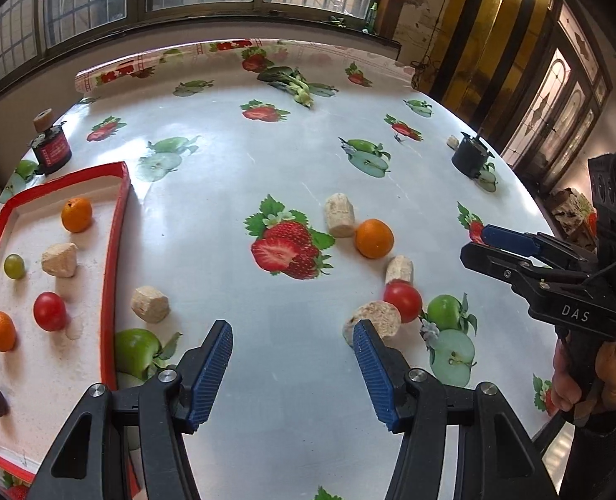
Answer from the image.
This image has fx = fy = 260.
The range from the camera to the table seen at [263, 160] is 281 mm.
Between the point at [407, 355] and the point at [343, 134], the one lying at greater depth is the point at [343, 134].
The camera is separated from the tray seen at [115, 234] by 167 mm.
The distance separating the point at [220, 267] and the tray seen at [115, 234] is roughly 95 mm.
